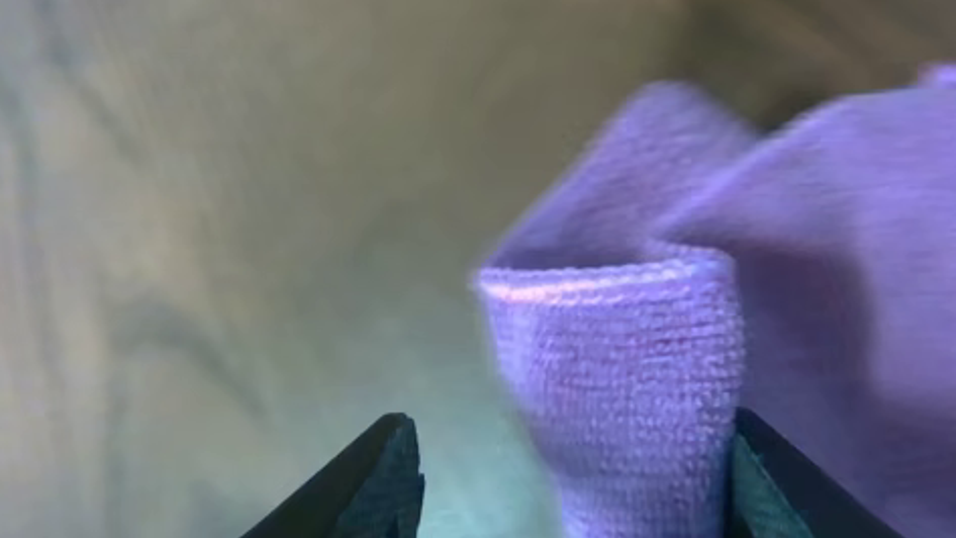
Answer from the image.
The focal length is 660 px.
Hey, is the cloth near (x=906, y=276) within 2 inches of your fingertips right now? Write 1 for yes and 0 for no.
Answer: 0
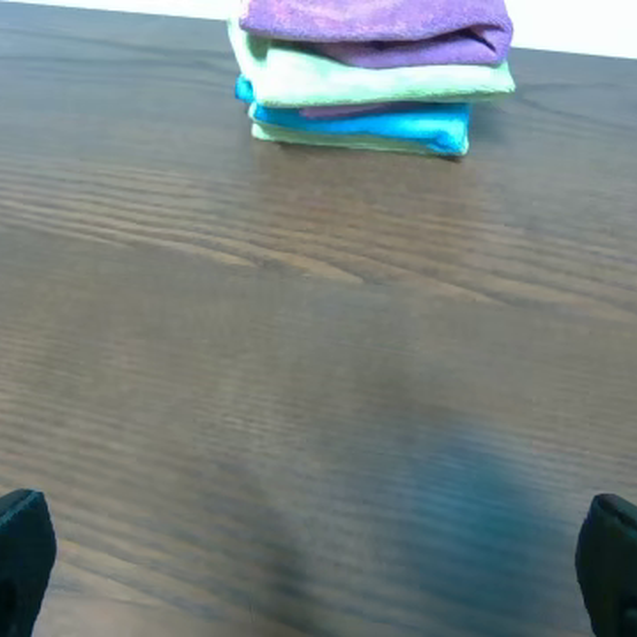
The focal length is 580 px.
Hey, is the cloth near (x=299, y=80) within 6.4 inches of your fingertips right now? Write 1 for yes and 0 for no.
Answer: 0
